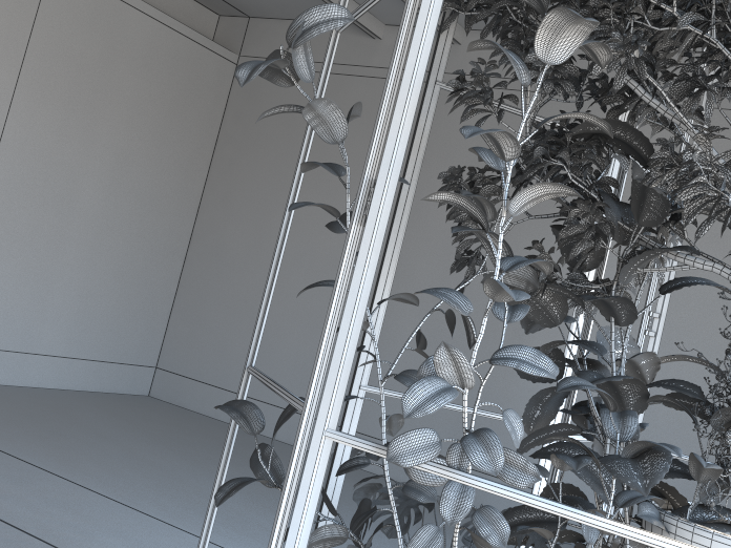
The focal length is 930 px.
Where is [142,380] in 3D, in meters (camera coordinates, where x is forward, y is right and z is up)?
(10.20, -2.38, -1.14)

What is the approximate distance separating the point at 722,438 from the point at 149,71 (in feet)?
26.8

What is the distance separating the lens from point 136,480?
6258 mm

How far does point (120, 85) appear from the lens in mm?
9226

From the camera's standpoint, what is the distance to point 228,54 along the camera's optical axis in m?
10.3

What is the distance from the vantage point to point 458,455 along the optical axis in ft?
6.31

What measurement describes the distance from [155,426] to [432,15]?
6943mm

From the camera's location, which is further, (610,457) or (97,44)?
(97,44)

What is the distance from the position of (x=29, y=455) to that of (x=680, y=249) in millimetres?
4991

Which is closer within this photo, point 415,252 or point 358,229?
point 358,229

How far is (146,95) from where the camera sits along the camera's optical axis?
951cm

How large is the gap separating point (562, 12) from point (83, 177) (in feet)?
26.3

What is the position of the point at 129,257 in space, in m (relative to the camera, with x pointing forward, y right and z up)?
(9.73, -2.40, 0.17)

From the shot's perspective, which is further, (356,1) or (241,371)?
(241,371)

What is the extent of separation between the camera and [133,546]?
4.82 m

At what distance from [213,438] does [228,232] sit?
2471 millimetres

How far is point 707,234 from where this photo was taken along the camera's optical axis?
741 centimetres

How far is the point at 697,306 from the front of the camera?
7.36 m

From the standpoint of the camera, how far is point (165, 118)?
32.0ft

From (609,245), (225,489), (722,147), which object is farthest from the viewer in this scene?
(722,147)

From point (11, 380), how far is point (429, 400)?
25.9 feet

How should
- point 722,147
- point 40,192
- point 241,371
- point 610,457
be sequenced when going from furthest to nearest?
point 241,371, point 40,192, point 722,147, point 610,457

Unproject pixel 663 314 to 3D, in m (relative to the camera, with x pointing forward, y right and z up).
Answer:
(4.12, 1.34, -0.18)
